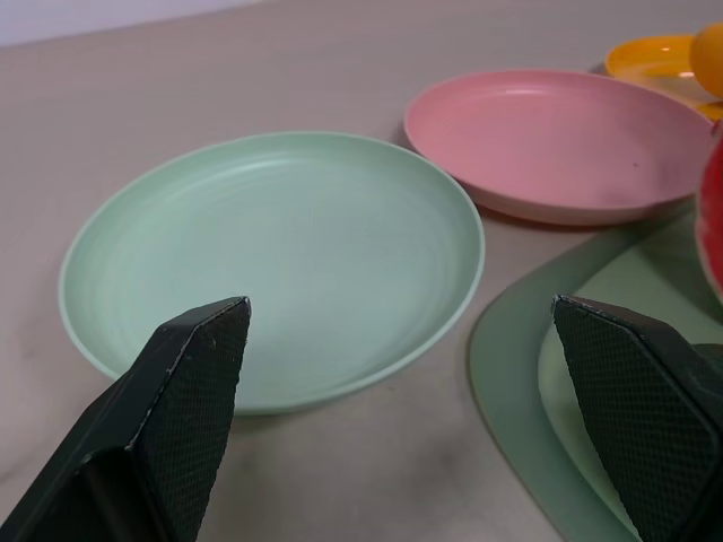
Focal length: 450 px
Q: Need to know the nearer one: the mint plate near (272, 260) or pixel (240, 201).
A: Closer: the mint plate near (272, 260)
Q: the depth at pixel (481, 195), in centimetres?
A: Roughly 24.3cm.
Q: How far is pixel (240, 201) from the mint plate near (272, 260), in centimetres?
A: They're about 5.8cm apart.
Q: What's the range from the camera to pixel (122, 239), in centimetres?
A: Roughly 23.4cm.
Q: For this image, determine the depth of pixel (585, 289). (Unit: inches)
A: It's roughly 8.1in from the lens.
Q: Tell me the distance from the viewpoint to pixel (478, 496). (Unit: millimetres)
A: Close to 146mm.
